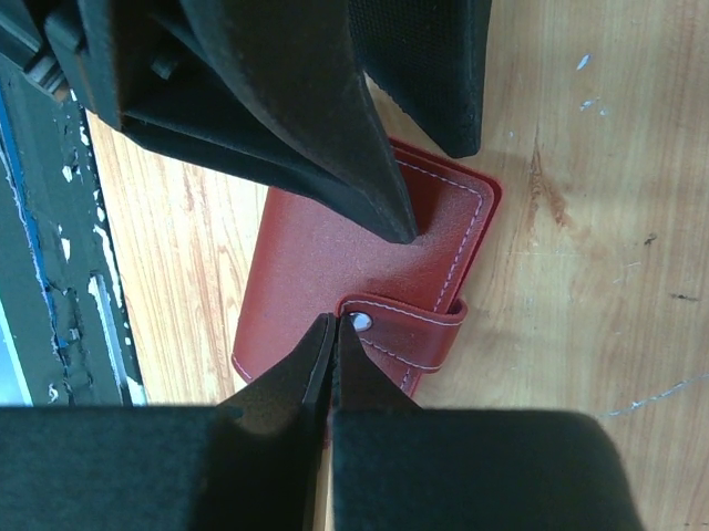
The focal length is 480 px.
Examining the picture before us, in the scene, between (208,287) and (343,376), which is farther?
(208,287)

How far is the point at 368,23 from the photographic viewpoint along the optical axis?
0.115m

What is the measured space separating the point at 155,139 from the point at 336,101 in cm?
5.5

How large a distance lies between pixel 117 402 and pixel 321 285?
7.70 inches

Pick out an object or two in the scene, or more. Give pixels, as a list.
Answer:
- metal snap (361,322)

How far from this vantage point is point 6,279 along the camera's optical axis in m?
0.295

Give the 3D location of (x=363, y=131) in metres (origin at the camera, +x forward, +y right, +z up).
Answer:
(0.084, 0.002, 0.024)

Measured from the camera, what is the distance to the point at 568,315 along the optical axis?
0.483ft

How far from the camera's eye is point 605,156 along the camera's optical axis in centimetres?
13.0

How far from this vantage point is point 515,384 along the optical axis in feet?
0.531

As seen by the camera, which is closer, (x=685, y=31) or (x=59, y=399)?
(x=685, y=31)

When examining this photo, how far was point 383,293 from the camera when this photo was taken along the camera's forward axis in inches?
5.88

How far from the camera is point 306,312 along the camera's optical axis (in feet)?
0.539

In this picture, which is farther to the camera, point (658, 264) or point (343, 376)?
point (658, 264)

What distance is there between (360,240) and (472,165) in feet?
0.136

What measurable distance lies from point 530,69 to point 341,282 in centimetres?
8.3

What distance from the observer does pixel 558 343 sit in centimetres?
15.1

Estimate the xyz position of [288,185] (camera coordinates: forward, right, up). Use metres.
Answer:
(0.119, -0.016, 0.020)
